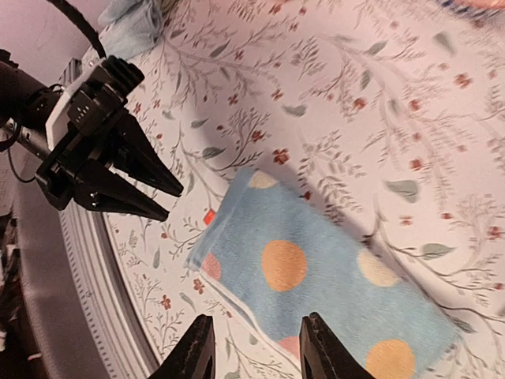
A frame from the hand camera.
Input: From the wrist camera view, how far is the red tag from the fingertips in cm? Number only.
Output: 20.1
